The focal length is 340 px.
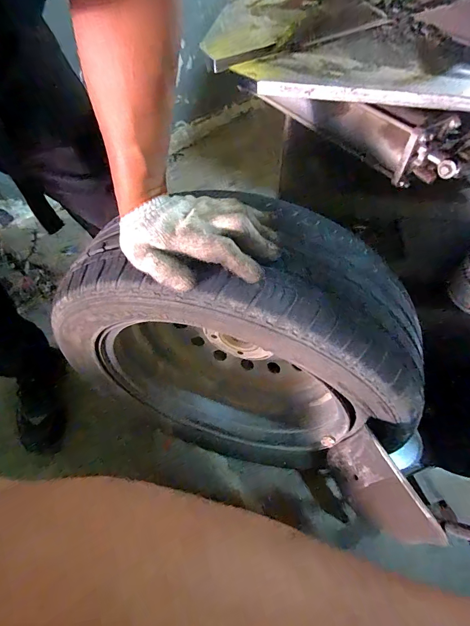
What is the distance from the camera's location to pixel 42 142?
0.504m

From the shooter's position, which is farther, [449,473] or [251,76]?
[449,473]

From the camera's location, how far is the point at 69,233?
1.260 metres

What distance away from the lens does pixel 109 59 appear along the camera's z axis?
28.6 cm

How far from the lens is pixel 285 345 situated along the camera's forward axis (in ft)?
1.218

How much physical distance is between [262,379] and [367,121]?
21.77 inches

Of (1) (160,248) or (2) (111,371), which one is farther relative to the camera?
(2) (111,371)

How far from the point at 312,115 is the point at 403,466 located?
1.986 feet

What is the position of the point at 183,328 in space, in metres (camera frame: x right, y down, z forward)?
(-0.123, 0.037, 0.810)

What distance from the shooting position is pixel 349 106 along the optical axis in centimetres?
48.8

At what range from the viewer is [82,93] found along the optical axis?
0.526 metres

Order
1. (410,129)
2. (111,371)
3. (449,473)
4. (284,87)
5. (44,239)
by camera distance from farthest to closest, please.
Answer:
(44,239)
(111,371)
(449,473)
(410,129)
(284,87)

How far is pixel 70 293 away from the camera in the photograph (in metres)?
0.447

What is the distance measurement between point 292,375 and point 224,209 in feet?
1.674

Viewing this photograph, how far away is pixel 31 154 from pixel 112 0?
0.308m

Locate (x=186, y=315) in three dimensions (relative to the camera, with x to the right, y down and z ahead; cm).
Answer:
(-5.3, 0.2, 37.2)

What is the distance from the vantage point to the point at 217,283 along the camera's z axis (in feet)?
1.172

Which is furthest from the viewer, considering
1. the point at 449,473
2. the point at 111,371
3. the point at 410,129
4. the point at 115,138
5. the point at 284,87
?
the point at 111,371

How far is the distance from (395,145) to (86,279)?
1.458 ft

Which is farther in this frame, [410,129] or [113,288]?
[410,129]

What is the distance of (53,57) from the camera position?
479 mm

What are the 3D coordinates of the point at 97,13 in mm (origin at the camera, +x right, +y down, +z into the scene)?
(-108, -235, 268)

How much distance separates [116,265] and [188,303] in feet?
0.366
